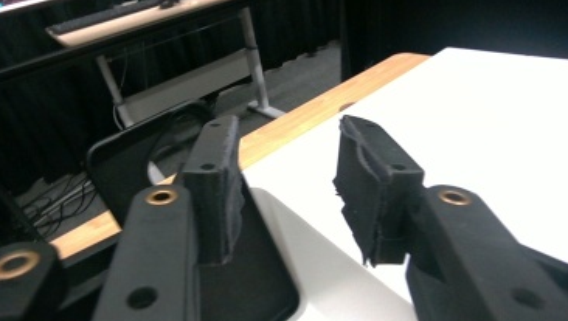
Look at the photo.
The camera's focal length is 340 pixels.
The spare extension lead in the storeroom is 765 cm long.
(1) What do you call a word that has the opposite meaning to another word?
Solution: An antonym.
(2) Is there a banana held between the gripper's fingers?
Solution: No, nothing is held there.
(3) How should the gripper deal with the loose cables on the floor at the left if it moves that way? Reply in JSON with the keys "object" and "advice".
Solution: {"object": "loose cables", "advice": "Move slowly and keep clear of them so that they don't snag or get pulled."}
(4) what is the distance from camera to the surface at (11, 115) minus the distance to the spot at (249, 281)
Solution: approximately 4.4 feet
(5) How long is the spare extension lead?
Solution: 765 cm
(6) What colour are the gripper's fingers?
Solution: Black or dark grey.
